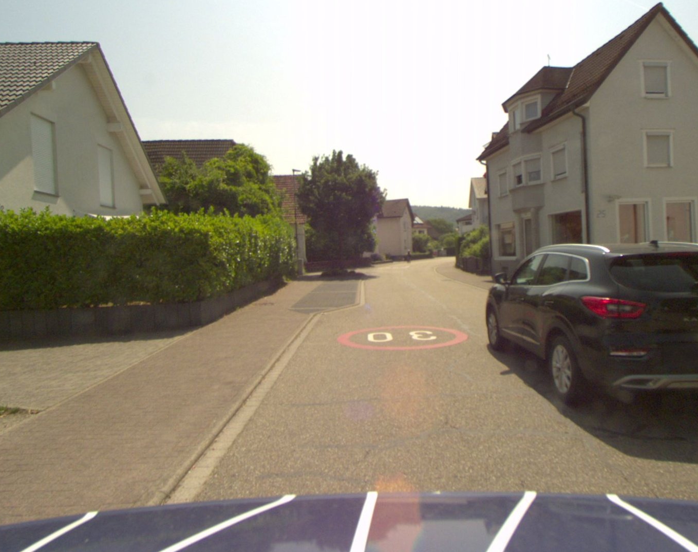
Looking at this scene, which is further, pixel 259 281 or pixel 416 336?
pixel 259 281

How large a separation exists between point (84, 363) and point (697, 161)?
19891 mm

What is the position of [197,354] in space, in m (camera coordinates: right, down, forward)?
(-2.55, 1.33, 8.20)

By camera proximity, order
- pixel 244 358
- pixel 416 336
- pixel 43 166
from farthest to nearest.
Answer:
pixel 43 166 > pixel 416 336 > pixel 244 358

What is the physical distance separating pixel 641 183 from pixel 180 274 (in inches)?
619

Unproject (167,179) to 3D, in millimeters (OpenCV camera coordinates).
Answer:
(-9068, -4897, 23961)

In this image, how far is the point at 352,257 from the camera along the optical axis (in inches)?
2144

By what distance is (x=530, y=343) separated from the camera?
531cm

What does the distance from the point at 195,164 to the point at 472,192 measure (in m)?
43.1

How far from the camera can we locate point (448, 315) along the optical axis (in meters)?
11.6

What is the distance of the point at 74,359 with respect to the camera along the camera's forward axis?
27.8 ft

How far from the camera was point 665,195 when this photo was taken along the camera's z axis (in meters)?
16.3

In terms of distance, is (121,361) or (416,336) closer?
(121,361)

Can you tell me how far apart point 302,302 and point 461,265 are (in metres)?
21.7

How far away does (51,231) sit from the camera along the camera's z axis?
10.3m

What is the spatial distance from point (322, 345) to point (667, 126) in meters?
15.6

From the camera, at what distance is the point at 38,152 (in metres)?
13.4

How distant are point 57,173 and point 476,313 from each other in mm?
12658

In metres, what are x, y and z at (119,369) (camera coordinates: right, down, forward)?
(-3.52, 1.43, 7.50)

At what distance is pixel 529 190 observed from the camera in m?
20.0

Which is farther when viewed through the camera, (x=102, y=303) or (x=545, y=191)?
(x=545, y=191)

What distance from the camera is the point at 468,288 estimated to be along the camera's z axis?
19.1m

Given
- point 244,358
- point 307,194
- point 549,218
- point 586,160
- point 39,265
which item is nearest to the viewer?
point 244,358
